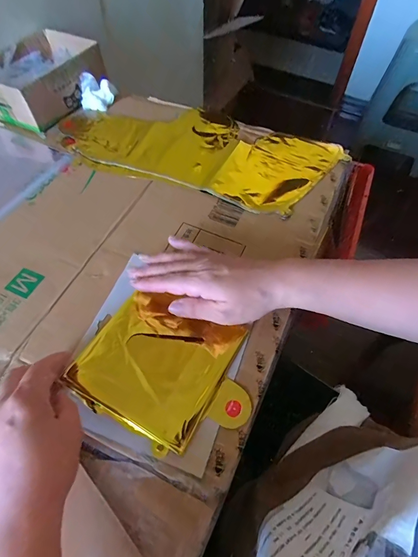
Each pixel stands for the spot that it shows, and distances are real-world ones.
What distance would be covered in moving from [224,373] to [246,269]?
0.108 meters

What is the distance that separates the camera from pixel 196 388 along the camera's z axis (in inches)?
13.02

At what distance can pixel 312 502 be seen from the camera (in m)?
0.325

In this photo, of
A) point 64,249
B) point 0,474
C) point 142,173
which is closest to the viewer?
point 0,474

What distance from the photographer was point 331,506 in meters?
0.308

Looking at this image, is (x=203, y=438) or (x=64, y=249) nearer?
(x=203, y=438)

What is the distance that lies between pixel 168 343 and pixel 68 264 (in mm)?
163

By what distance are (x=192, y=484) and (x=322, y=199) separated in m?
0.387

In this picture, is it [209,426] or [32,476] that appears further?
[209,426]

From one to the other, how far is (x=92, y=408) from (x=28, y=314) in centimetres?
13.4

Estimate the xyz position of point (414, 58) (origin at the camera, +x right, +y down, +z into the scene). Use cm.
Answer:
(89.6, -95.9, 146.9)

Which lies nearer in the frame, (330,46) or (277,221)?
(277,221)

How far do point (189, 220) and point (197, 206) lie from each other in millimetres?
30

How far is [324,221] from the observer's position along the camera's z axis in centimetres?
46.1

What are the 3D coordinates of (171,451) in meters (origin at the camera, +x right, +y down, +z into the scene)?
(-0.034, 0.155, 0.302)

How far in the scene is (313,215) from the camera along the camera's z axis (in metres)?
0.468

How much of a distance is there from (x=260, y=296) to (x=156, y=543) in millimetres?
221

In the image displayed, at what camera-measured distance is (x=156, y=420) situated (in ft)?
1.025

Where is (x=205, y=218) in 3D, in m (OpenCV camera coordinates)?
(-0.004, -0.081, 0.453)

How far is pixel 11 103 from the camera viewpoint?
525 mm

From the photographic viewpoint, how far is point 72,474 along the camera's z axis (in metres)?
0.242

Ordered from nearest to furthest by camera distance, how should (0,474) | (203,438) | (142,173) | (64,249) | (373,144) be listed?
1. (0,474)
2. (203,438)
3. (64,249)
4. (142,173)
5. (373,144)

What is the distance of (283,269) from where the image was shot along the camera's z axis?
1.095 feet
